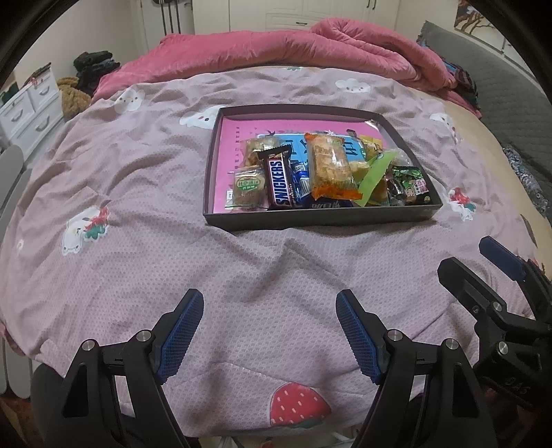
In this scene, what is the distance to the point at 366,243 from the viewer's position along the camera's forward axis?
0.221 m

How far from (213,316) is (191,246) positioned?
0.071 meters

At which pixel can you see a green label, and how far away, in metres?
(249,188), 0.220 metres

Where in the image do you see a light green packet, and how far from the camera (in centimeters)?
[374,175], 20.3 centimeters

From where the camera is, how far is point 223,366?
0.507ft

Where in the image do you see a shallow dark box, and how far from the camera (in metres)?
(321,219), 0.215 metres

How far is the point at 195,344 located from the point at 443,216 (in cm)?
35.1

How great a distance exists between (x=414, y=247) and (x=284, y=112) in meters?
0.296

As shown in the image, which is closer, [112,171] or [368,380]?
[368,380]

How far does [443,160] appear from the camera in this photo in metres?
0.306

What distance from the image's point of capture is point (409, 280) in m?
0.195

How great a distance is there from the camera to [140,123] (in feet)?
1.024

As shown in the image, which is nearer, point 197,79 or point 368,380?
point 368,380

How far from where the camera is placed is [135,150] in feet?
0.883

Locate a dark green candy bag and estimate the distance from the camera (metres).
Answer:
[412, 182], 0.234 metres

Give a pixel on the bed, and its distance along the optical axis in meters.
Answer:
[144,248], 0.195 meters

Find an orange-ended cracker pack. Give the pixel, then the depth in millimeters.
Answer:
(331, 167), 206 millimeters

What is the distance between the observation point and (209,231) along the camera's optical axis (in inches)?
7.94

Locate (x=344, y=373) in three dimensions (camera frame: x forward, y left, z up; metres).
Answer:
(0.152, -0.064, -0.122)

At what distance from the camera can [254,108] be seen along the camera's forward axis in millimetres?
312

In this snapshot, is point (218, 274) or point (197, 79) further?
point (197, 79)

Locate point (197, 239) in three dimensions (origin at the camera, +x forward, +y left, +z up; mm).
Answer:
(201, 73, -4)

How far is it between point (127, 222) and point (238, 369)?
197 mm
